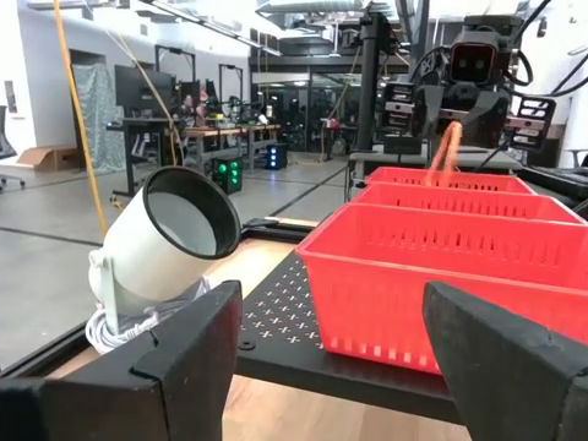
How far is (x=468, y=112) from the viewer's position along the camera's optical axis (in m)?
0.41

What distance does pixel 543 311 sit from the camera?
177mm

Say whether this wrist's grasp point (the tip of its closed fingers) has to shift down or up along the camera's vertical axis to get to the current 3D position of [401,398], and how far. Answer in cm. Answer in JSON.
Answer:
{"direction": "down", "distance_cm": 8.3}

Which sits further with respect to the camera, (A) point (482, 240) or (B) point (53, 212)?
(B) point (53, 212)

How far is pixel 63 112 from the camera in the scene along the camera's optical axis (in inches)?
211.28

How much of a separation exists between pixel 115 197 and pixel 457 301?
496.7 cm

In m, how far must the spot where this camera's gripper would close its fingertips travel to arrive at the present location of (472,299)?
0.04

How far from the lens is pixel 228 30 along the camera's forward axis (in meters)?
5.66

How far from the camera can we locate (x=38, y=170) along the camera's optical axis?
212.24 inches

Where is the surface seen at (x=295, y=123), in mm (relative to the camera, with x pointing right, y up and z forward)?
(29, 1502, 6141)

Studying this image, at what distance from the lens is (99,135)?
5074 millimetres

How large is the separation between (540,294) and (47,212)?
15.391ft

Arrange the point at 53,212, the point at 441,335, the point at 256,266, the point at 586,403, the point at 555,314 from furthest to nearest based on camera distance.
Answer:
the point at 53,212 > the point at 256,266 > the point at 555,314 > the point at 441,335 > the point at 586,403

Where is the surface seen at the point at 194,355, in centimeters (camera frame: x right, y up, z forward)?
(-1.8, -2.4, 7.0)

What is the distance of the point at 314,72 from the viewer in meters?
5.91

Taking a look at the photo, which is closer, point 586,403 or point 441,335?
point 586,403

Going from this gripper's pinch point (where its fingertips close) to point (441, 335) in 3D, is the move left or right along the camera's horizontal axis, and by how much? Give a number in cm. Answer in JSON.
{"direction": "right", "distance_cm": 2.4}

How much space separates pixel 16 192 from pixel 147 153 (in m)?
1.58

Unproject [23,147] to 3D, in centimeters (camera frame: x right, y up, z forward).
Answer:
(-358.9, 96.8, 526.2)

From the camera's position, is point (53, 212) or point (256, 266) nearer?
point (256, 266)

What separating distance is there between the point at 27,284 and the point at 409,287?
3.07m

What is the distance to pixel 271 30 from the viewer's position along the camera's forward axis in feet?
18.97

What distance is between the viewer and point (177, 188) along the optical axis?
0.45 m

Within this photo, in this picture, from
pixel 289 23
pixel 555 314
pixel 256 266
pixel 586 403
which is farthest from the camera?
pixel 289 23

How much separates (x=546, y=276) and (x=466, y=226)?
99 mm

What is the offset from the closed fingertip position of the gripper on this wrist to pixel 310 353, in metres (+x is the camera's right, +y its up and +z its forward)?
(0.000, -0.067, 0.151)

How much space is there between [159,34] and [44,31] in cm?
139.9
